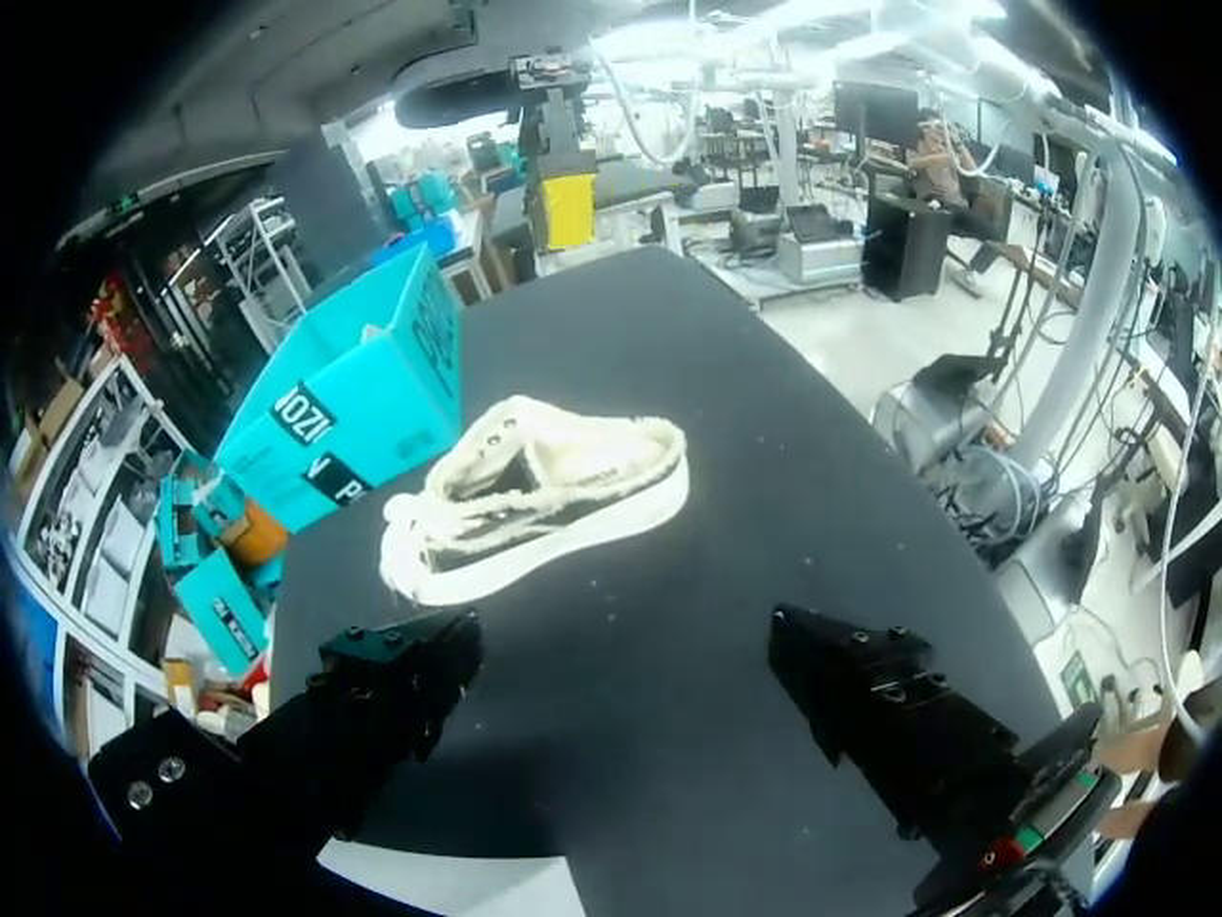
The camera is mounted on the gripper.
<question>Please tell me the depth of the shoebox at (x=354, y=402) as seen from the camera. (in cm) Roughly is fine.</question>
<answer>The camera is 33 centimeters from the shoebox at (x=354, y=402).</answer>
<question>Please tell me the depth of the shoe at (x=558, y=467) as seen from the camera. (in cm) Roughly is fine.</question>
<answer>The camera is 32 centimeters from the shoe at (x=558, y=467).</answer>
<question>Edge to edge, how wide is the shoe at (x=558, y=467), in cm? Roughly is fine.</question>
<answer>Close to 12 centimeters.</answer>
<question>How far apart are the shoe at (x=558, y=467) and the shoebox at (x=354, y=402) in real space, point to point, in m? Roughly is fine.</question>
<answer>The distance is about 0.22 meters.</answer>
